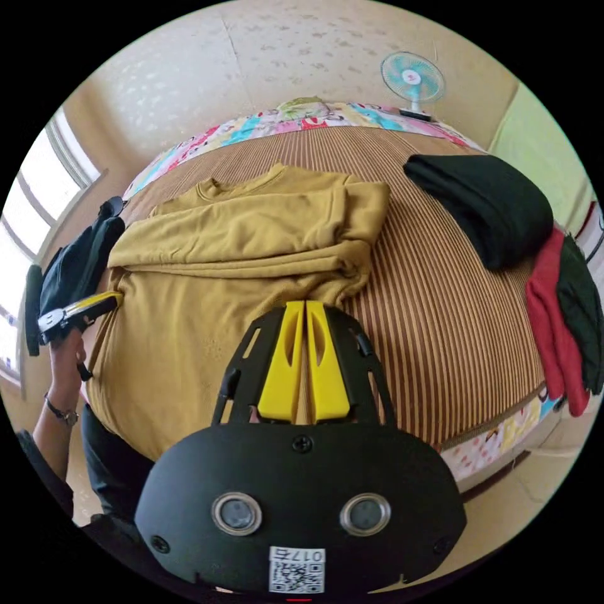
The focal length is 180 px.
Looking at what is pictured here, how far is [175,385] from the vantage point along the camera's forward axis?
6.30 inches

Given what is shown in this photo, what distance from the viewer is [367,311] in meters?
0.167

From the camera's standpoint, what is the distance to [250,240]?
195mm

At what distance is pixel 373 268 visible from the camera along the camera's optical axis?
0.186 metres

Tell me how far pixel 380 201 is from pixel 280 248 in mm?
138

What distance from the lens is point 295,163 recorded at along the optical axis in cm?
31.9

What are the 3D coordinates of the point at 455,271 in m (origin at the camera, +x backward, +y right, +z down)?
(-0.169, 0.199, -0.047)

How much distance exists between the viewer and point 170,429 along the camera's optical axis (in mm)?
139

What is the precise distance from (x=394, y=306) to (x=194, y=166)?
0.775 metres

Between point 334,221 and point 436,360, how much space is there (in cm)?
17.5

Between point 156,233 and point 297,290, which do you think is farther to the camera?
point 156,233

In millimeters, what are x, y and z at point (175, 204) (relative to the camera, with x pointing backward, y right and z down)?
(-313, -299, -248)

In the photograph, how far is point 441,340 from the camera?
143mm

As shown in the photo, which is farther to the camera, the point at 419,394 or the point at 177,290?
the point at 177,290

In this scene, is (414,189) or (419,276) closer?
(419,276)

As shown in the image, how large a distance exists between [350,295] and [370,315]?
0.093ft

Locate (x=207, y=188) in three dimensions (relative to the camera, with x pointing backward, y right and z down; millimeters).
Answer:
(-308, -209, -268)

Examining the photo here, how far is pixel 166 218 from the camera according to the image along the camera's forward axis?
0.842 ft

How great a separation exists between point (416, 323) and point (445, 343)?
0.133 feet

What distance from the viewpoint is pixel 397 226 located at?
0.673ft

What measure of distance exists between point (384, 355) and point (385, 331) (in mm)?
23
